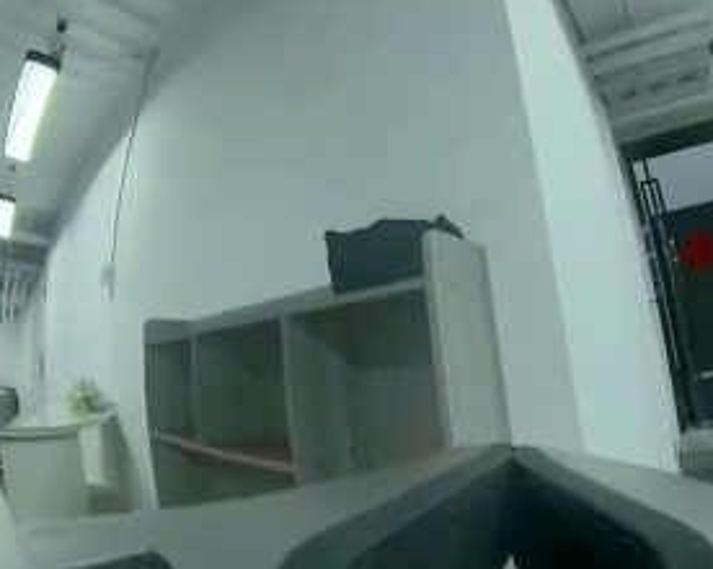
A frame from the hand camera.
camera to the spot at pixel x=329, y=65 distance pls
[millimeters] 822 mm.
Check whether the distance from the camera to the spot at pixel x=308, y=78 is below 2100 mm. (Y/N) Y.
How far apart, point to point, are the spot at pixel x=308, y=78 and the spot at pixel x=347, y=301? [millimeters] 624 mm.
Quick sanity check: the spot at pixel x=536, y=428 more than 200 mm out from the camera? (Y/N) Y.
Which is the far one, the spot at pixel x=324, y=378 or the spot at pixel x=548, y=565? The spot at pixel x=324, y=378.
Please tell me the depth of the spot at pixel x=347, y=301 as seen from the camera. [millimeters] 501 mm.
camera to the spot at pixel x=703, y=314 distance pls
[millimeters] 2798 mm.
